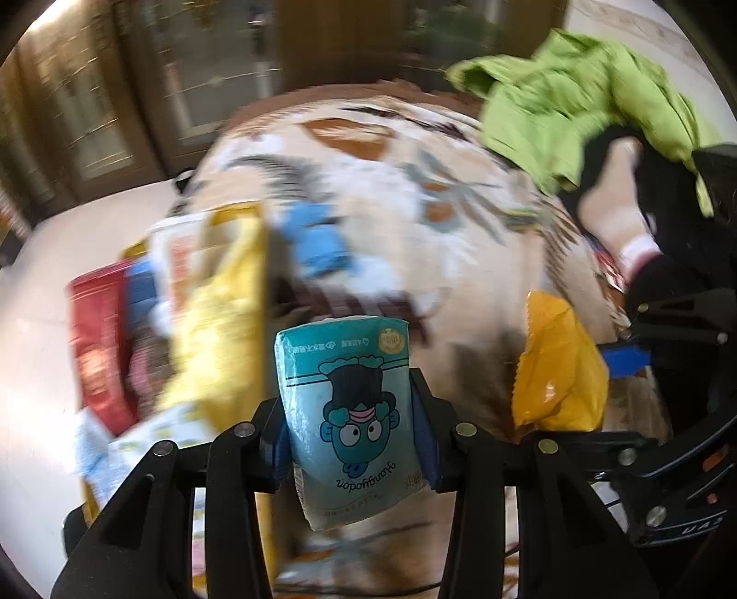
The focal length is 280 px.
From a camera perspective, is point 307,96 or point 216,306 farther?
point 307,96

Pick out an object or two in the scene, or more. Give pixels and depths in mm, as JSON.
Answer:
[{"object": "upright teal cartoon tissue pack", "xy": [349, 406], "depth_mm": 84}]

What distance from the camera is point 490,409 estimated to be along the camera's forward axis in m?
0.196

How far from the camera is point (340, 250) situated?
0.232 metres

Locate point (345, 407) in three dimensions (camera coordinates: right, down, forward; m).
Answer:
(-0.003, 0.032, 0.084)

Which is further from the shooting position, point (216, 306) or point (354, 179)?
point (354, 179)

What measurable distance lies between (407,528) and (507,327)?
186 millimetres

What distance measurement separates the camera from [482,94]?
45.1 cm

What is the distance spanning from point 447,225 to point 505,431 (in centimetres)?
21.0

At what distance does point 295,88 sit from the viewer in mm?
787

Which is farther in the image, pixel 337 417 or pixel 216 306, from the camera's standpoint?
pixel 216 306

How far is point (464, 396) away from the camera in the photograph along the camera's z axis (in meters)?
0.198

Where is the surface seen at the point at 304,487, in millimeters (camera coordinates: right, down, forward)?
(-15, 57, 73)

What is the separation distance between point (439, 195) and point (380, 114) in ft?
0.749

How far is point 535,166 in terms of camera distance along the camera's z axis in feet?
1.100

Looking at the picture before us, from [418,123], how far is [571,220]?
0.286 meters

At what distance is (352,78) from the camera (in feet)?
2.475

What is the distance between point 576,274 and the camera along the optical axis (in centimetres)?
26.4
